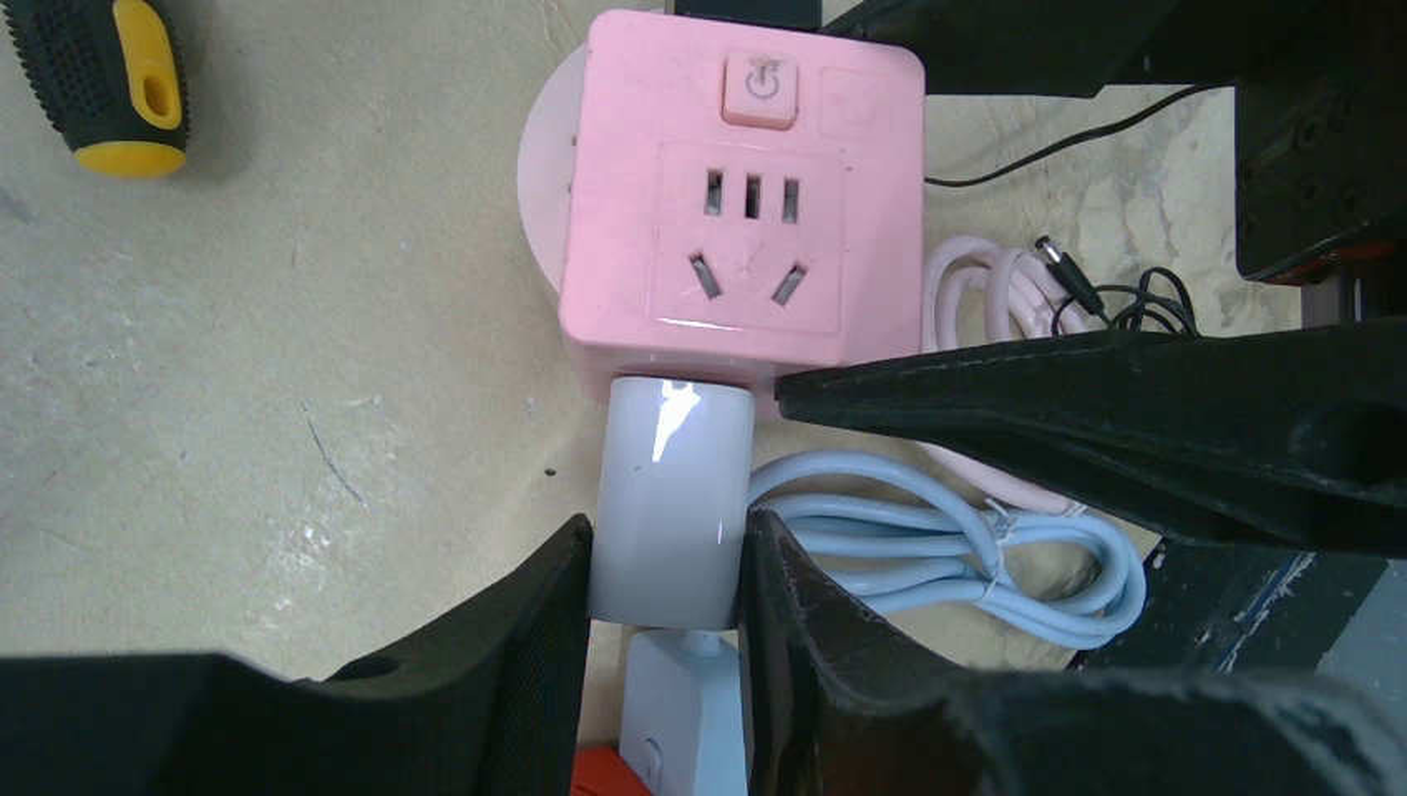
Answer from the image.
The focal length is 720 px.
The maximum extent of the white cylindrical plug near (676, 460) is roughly four centimetres.
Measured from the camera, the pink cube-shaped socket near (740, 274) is eleven centimetres away.
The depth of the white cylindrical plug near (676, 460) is twelve centimetres.
